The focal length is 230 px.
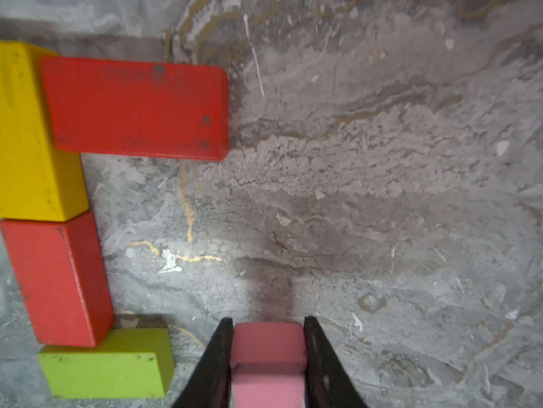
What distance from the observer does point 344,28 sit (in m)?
0.084

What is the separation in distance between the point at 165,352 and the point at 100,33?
0.139 meters

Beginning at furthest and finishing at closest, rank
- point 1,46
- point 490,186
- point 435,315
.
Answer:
point 435,315 → point 490,186 → point 1,46

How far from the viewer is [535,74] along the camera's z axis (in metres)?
0.089

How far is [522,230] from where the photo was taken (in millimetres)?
108

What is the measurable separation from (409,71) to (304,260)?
0.285 feet

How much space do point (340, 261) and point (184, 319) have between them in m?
0.089

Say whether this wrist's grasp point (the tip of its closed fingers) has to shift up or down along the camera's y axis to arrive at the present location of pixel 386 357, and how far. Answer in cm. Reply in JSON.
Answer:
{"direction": "down", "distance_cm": 3.3}

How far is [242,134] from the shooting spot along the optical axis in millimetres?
96

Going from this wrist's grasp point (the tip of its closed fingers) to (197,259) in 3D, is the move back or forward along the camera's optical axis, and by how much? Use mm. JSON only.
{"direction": "forward", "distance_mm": 18}

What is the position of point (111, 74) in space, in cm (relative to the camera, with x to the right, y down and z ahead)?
(-5.5, -4.1, 7.6)

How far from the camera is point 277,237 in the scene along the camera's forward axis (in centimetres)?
11.0

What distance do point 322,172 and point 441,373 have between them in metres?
0.136

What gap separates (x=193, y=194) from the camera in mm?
104

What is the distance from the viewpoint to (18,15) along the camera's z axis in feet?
0.273

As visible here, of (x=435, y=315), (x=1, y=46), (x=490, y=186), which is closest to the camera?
(x=1, y=46)

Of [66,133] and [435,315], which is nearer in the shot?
[66,133]

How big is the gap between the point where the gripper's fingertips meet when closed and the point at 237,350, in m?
0.020

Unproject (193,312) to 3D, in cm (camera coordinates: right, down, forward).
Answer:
(-4.3, 5.4, 12.3)

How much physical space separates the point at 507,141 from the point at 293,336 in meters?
0.115

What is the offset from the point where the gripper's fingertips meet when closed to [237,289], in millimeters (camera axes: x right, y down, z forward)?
(-18, -8, 23)

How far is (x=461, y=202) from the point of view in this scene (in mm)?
104

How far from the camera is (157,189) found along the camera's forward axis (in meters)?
0.103

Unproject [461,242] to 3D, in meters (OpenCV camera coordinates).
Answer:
(0.091, 0.017, 0.110)

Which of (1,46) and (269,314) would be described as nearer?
(1,46)

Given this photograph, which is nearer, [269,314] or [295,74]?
[295,74]

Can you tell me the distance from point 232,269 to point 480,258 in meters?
0.123
